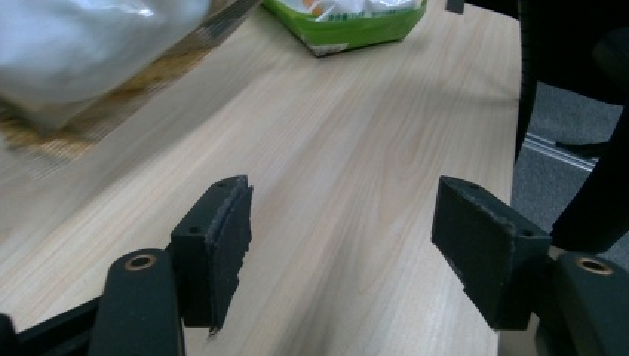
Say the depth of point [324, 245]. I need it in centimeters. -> I'd say 17.4 cm.
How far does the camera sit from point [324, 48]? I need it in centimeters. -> 27.2 cm, roughly.
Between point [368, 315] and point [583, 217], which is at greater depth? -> That's point [583, 217].
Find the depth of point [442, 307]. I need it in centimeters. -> I'd say 16.0 cm.
